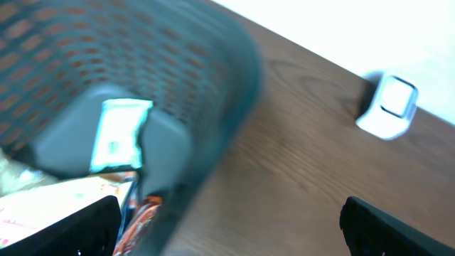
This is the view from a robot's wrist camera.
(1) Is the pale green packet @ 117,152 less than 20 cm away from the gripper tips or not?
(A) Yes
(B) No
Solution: B
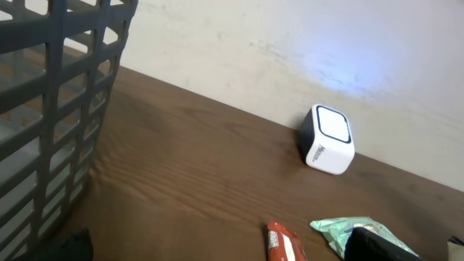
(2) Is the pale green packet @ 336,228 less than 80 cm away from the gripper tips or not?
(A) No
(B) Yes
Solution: B
